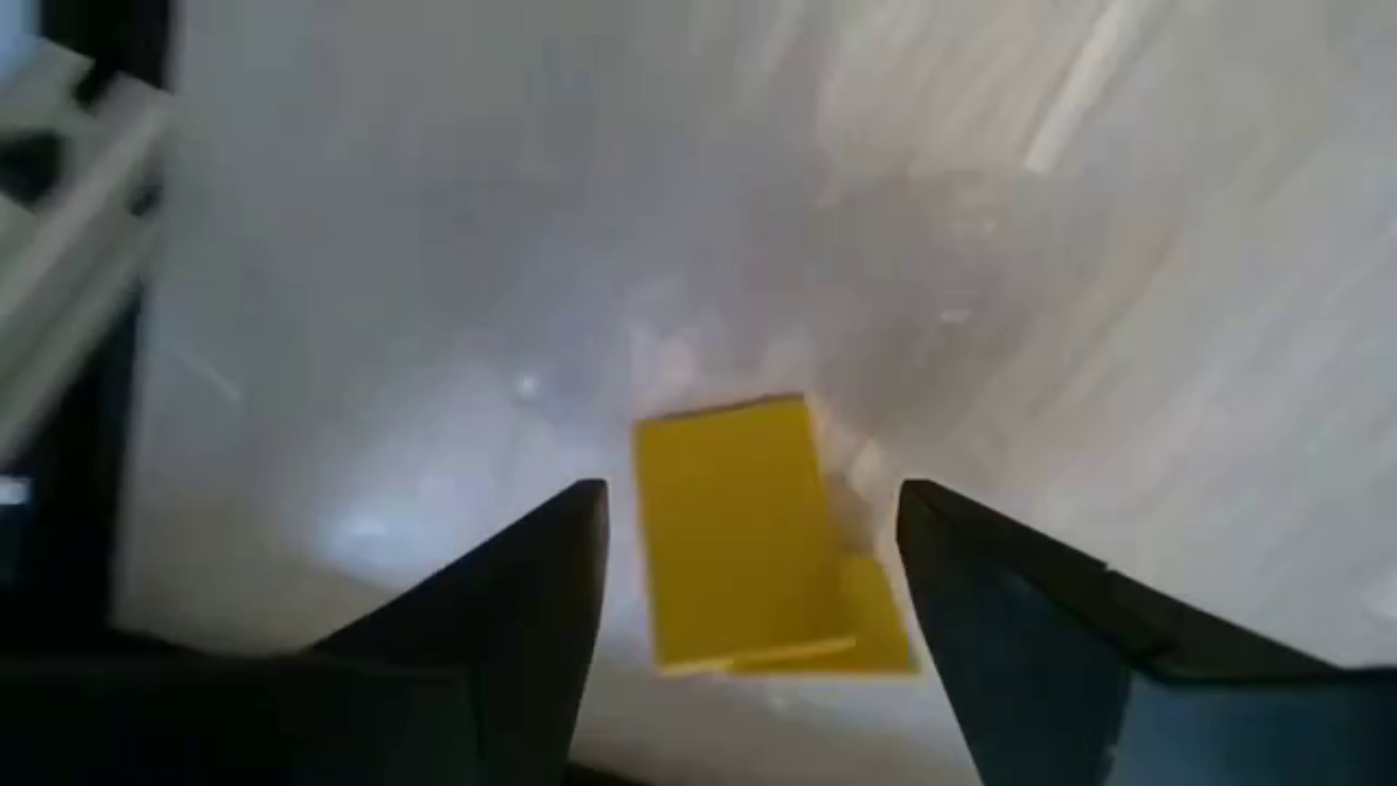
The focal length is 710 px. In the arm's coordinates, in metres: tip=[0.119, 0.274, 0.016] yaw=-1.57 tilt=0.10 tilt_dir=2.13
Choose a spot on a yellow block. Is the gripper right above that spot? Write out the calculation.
Yellow block: pixel (732, 525)
Going straight down, the gripper lands at: (762, 505)
Gap right in the picture ≈ -0.004 m
Gap up in the picture ≈ -0.003 m
Picture right, in the arm's axes = (cos(yaw), sin(yaw)) = (cos(-1.57), sin(-1.57)) = (0.001, -1.000)
Picture up, in the arm's axes = (-sin(yaw), cos(yaw)) = (1.000, 0.001)
Move = gap right × picture right + gap up × picture up = -0.004 × (0.001, -1.000) + (-0.003) × (1.000, 0.001) = (-0.003, 0.004) m
Goal = tip + move = (0.119, 0.274) + (-0.003, 0.004) = (0.116, 0.278) m
Length of the move = √((-0.003)² + 0.004²) = 0.005 m
Lined up (within 0.02 m)? 0.005 < 0.02, so yes
